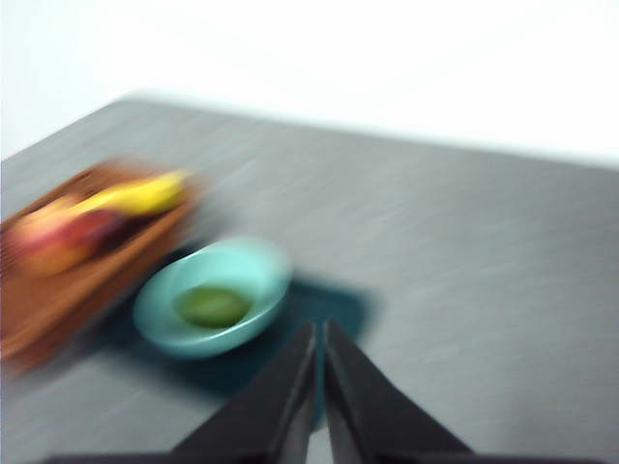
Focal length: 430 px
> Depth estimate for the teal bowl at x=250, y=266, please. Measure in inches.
It's about 18.1in away.
